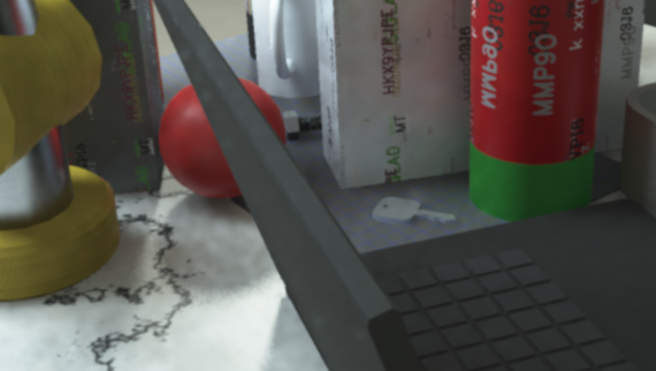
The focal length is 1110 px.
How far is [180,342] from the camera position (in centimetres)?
58.6

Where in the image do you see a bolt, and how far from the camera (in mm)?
(299, 125), 792 mm

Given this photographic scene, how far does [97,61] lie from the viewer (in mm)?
645

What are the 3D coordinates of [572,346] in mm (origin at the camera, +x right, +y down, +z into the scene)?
(120, 79, 548)

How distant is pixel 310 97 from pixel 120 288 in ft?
0.922

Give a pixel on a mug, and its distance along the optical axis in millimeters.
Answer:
(285, 14), 832 millimeters

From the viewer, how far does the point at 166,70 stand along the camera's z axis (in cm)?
92.8

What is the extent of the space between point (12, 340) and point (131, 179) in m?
0.166

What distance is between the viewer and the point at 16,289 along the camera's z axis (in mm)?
621

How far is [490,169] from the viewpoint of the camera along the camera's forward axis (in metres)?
0.672

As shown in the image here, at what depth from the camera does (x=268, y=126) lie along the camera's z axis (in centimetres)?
33.3

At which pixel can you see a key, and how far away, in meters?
[406,212], 0.687 meters

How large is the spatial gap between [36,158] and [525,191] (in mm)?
285

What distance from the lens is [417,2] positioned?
2.224 ft

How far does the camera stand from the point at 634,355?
540 mm

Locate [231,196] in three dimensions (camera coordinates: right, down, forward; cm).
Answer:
(-6.1, 0.7, 70.6)

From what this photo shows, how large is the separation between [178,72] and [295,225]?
632 millimetres
